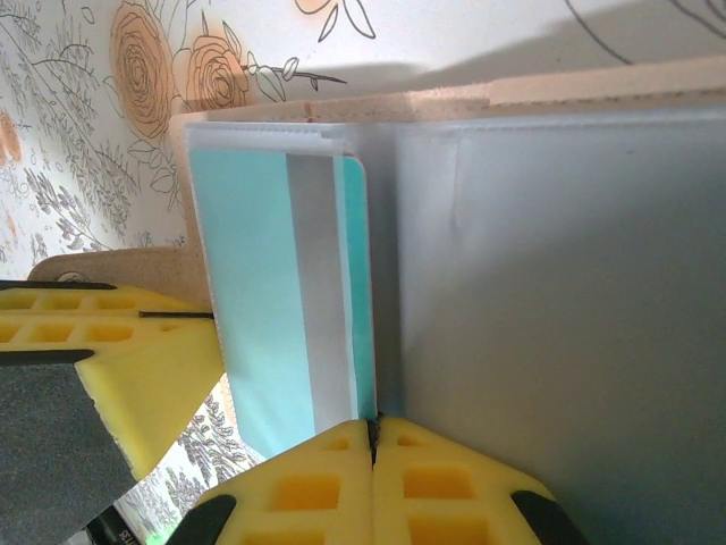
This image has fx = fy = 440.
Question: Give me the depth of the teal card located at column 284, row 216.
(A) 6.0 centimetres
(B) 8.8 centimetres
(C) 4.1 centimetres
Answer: B

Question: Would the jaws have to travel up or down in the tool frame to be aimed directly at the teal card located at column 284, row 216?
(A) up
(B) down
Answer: A

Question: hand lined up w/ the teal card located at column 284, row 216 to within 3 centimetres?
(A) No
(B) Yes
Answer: A

